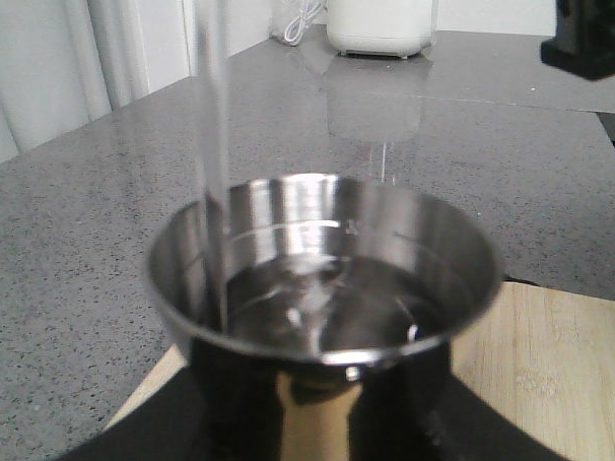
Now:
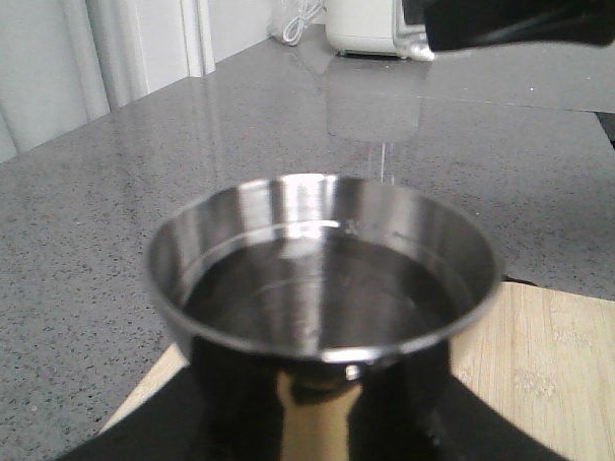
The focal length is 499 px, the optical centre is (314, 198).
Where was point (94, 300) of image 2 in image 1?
[96, 299]
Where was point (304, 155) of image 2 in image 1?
[306, 155]
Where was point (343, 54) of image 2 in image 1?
[344, 54]
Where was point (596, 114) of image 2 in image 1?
[597, 114]
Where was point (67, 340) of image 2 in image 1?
[69, 339]
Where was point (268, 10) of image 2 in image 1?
[269, 10]
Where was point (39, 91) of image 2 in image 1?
[40, 91]
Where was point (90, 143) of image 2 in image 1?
[92, 143]
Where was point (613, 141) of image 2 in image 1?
[614, 141]
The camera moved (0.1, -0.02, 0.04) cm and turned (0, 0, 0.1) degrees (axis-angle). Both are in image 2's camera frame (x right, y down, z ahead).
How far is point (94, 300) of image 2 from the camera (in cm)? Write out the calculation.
In image 1: (96, 299)
Lens distortion: small
With the camera's turn undone = (96, 299) rotated by (0, 0, -0.1) degrees = (96, 299)
Disparity in x = 96 - 94 = 2 px, too small to triangulate
Depth by eye ≈ 33.8 cm
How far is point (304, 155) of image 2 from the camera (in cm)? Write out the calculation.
In image 1: (306, 155)
Lens distortion: small
With the camera's turn undone = (306, 155) rotated by (0, 0, -0.1) degrees = (306, 155)
Disparity in x = 306 - 304 = 2 px, too small to triangulate
Depth by eye ≈ 56.1 cm
